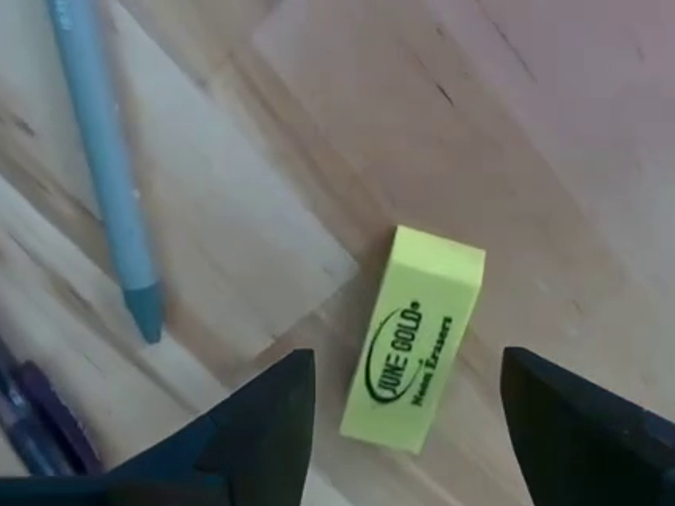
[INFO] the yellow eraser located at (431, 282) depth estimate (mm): 108
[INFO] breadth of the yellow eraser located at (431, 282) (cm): 1.9
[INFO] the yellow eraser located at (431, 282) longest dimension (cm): 5.0
